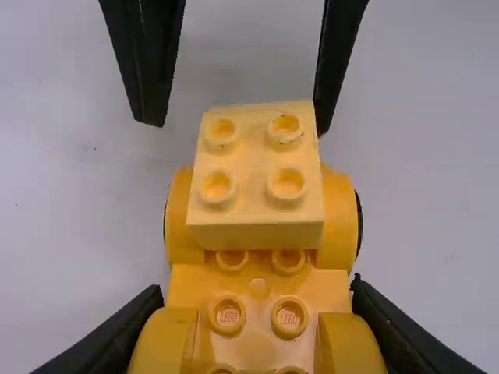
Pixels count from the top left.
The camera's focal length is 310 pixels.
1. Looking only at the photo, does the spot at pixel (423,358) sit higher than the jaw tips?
no
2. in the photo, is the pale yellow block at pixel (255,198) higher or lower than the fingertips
higher
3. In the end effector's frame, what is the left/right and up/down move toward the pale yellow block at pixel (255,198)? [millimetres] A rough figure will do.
left by 1mm / up by 39mm
